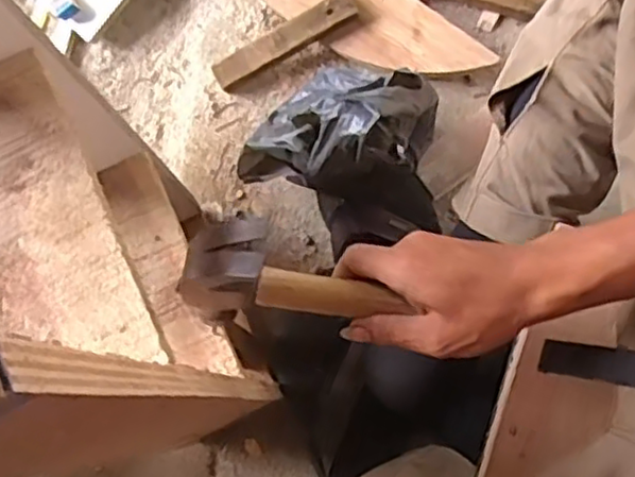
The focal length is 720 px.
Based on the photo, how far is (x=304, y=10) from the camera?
82.2 cm

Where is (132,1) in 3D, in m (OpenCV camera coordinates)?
(-0.216, -0.277, 0.854)

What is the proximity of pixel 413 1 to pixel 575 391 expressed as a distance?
1.543ft

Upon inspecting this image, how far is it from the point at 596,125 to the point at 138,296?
371mm

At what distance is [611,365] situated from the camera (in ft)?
1.542

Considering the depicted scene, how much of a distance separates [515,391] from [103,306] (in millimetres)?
306

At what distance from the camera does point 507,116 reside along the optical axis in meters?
0.575

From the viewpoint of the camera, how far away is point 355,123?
1.902 ft

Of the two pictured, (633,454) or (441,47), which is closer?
(633,454)

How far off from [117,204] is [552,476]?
37.7cm

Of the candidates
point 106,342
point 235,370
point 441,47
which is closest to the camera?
point 106,342

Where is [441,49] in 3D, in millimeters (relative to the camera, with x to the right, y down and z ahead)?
(135, -205, 782)

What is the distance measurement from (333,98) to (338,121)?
6.29 inches

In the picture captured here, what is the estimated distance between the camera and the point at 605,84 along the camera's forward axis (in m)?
0.549

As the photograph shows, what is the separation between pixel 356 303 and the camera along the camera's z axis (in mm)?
463

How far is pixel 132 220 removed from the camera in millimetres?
579

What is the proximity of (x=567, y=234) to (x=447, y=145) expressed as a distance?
13.95 inches

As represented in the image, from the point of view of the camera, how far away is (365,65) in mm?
802

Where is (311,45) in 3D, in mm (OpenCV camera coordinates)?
(-6, -220, 824)

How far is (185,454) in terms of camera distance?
0.741 m

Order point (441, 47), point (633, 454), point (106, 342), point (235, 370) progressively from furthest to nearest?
1. point (441, 47)
2. point (235, 370)
3. point (633, 454)
4. point (106, 342)

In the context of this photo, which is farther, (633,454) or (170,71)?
(170,71)

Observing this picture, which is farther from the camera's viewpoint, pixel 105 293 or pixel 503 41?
pixel 503 41
